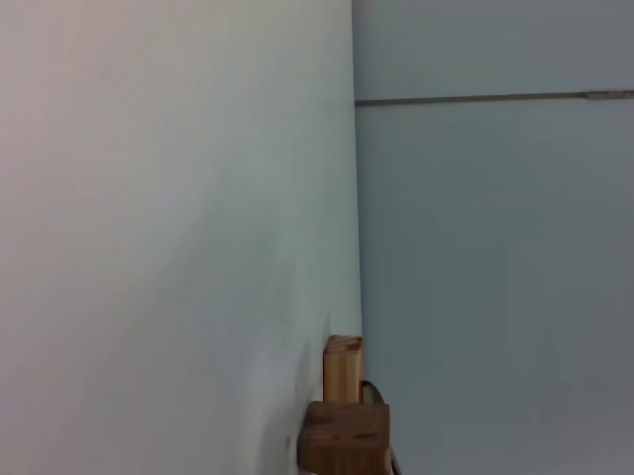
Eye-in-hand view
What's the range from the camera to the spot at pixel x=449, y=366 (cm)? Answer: 51.2 centimeters
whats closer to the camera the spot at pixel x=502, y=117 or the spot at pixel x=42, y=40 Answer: the spot at pixel x=42, y=40
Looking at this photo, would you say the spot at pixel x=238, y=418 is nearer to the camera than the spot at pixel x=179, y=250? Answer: no
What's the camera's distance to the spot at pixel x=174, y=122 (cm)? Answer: 9.2 centimeters
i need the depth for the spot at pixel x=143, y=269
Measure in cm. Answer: 8.1 centimeters
